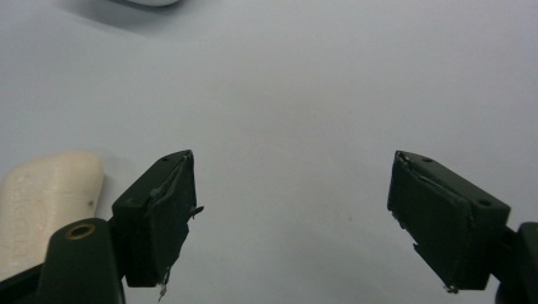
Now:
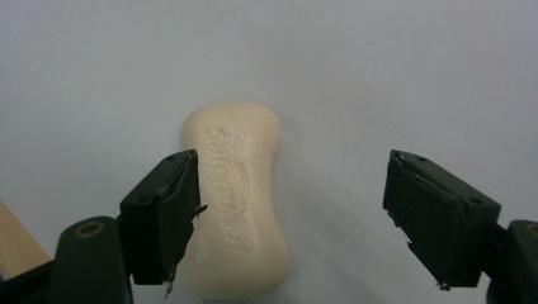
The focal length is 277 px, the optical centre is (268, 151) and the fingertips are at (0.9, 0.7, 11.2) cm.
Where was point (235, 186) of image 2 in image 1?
[31, 223]
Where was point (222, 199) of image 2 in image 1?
[17, 237]
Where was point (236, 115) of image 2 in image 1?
[47, 161]
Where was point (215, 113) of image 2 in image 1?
[27, 164]
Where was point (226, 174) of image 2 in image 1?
[25, 213]
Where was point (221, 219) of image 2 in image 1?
[10, 256]
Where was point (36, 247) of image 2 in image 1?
out of view
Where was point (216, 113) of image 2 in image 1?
[28, 164]
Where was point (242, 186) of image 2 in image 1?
[40, 221]
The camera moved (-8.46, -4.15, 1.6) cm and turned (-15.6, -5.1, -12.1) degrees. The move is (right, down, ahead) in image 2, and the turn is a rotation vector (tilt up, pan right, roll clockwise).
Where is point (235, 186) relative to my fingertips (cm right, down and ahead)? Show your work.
Same point in image 1: (31, 223)
Lens distortion: small
Without the rotation = (31, 223) rotated by (15.6, 5.1, 12.1) degrees = (71, 100)
Shift in x = 71 - 235 = -164 px
Pixels from centre = 71 - 268 = -197 px
Depth = (focal length * move right - pixels from centre * move ahead) / shift = (277 * (-8.46) - (-197) * 1.6) / (-164) = (-2343.42 - (-315.2)) / (-164) = -2028.22 / (-164) = 12.4 cm
Right of the camera = (x - centre x) * depth / focal length = (235 - 268) * 12.4 / 277 = -1.5 cm
Down from the camera = (y - centre y) * depth / focal length = (186 - 151) * 12.4 / 277 = 1.6 cm
Offset = (right, down, depth) - fingertips = (-1.5, 1.6, 12.4) - (0.9, 0.7, 11.2) = (-2.4, 0.9, 1.2) cm
Is that point where the fingertips would close? maybe
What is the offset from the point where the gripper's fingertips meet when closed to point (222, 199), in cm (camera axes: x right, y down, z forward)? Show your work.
Same point in image 1: (17, 237)
Lens distortion: small
Without the rotation = (17, 237) rotated by (15.6, 5.1, 12.1) degrees = (59, 110)
Shift in x = 59 - 222 = -163 px
Pixels from centre = 59 - 268 = -209 px
Depth = (focal length * move right - pixels from centre * move ahead) / shift = (277 * (-8.46) - (-209) * 1.6) / (-163) = (-2343.42 - (-334.4)) / (-163) = -2009.02 / (-163) = 12.3 cm
Right of the camera = (x - centre x) * depth / focal length = (222 - 268) * 12.3 / 277 = -2.0 cm
Down from the camera = (y - centre y) * depth / focal length = (199 - 151) * 12.3 / 277 = 2.1 cm
Offset = (right, down, depth) - fingertips = (-2.0, 2.1, 12.3) - (0.9, 0.7, 11.2) = (-2.9, 1.4, 1.1) cm
Is that point where the fingertips would close? maybe
